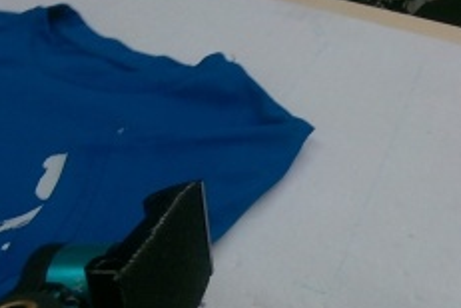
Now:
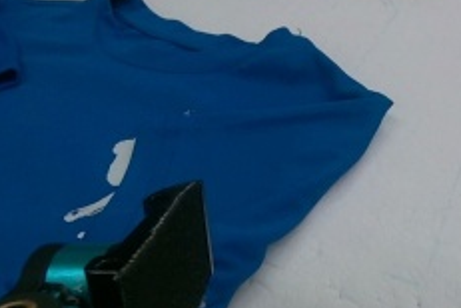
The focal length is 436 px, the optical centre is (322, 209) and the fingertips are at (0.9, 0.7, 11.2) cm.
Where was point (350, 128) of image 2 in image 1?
[274, 151]
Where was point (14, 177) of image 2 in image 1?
out of view
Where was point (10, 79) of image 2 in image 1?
out of view
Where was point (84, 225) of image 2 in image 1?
[10, 236]
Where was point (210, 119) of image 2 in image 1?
[143, 137]
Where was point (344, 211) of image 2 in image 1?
[263, 226]
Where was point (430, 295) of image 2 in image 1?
[334, 302]
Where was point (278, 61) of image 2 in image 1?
[211, 84]
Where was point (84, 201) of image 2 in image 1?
[11, 213]
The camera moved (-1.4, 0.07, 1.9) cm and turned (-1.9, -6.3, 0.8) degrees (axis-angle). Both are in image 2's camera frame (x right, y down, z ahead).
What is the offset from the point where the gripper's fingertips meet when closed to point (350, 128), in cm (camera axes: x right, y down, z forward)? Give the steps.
Same point in image 1: (274, 151)
Lens distortion: small
With the camera's turn undone = (274, 151) rotated by (1.9, 6.3, -0.8) degrees = (321, 137)
Parallax in x = 321 - 350 = -29 px
Pixels from centre = 321 - 322 = -1 px
Depth = (focal length * move right - pixels from centre * move ahead) / parallax = (436 * (-1.4) - (-1) * 1.9) / (-29) = (-610.4 - (-1.9)) / (-29) = -608.5 / (-29) = 21.0 cm
Right of the camera = (x - centre x) * depth / focal length = (350 - 322) * 21.0 / 436 = 1.3 cm
Down from the camera = (y - centre y) * depth / focal length = (128 - 209) * 21.0 / 436 = -3.9 cm
From the fingertips = (right, down, depth) - fingertips = (1.3, -3.9, 21.0) - (0.9, 0.7, 11.2) = (0.4, -4.6, 9.8) cm
Would the fingertips close on that exact spot? no
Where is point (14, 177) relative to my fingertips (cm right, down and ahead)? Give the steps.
Same point in image 1: out of view, so can't triangulate
Depth by eye ≈ 19.5 cm
Right of the camera = (x - centre x) * depth / focal length = (14 - 322) * 19.5 / 436 = -13.8 cm
Down from the camera = (y - centre y) * depth / focal length = (177 - 209) * 19.5 / 436 = -1.4 cm
From the fingertips = (right, down, depth) - fingertips = (-13.8, -1.4, 19.5) - (0.9, 0.7, 11.2) = (-14.7, -2.1, 8.3) cm
Would the fingertips close on that exact spot? no
